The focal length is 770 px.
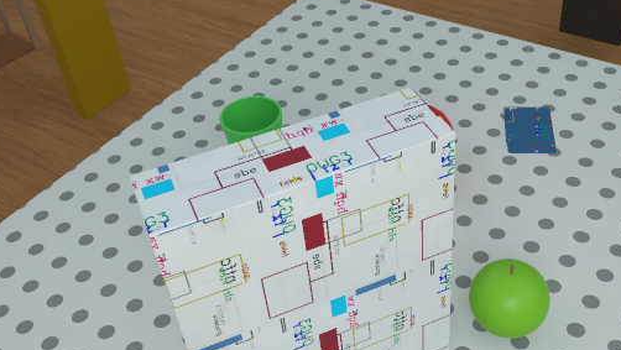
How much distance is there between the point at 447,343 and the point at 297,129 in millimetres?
235

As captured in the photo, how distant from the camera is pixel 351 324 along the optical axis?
0.546 metres

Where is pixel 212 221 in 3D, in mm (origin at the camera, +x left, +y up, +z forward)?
(56, -27, 439)

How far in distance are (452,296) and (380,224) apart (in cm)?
24.3

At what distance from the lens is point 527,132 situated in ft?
2.856

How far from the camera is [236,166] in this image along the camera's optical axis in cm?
46.6

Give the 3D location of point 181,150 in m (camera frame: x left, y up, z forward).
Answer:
(0.152, 0.029, 0.911)

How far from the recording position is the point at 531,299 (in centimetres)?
62.6

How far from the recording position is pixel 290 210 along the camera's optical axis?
1.497 ft

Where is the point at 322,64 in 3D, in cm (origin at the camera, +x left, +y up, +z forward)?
(-1.6, 14.7, 102.0)

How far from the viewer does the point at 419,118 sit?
48.4 cm

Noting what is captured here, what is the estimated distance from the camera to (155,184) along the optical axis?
460mm

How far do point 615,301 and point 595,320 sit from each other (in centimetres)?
3.1

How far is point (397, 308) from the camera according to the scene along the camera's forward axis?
1.823ft

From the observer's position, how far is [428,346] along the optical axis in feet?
1.974

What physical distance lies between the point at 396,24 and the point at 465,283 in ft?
1.588
